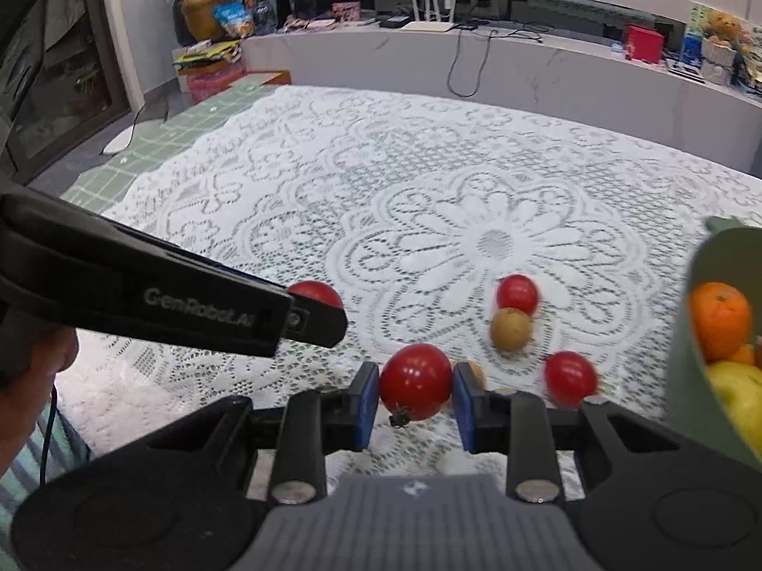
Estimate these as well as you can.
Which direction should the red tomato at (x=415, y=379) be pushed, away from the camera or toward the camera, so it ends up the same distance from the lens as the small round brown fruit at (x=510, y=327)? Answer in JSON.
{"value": "away from the camera"}

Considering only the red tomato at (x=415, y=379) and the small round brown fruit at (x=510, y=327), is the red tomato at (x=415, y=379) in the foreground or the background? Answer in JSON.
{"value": "the foreground"}

